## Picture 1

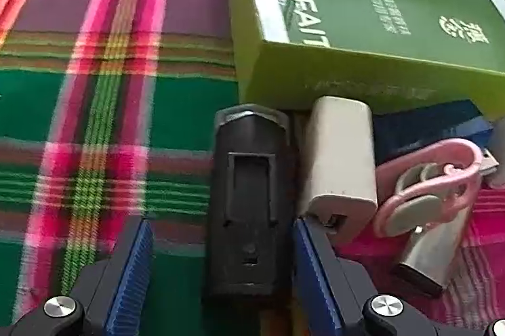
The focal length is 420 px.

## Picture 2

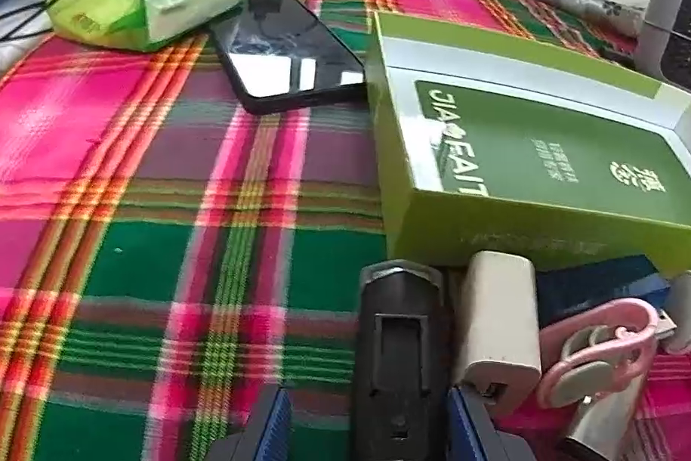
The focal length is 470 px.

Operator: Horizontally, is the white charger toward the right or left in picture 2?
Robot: right
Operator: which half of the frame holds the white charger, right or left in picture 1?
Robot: right
